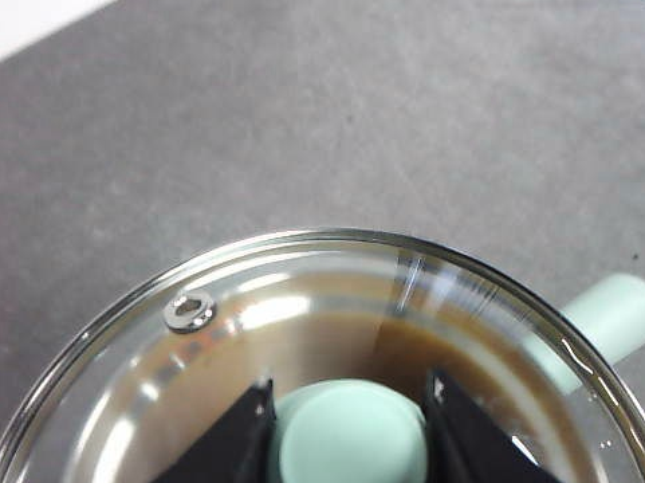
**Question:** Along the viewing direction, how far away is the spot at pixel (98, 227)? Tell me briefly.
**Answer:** Maybe 42.3 centimetres.

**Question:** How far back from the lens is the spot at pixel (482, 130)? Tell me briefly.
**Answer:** 50.0 centimetres or so.

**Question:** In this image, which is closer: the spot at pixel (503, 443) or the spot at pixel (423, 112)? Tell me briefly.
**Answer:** That would be the spot at pixel (503, 443).

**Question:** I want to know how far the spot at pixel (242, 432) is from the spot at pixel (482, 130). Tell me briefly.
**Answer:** Straight line: 44.5 centimetres.

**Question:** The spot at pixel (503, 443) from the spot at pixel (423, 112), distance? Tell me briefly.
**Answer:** Roughly 45.1 centimetres.

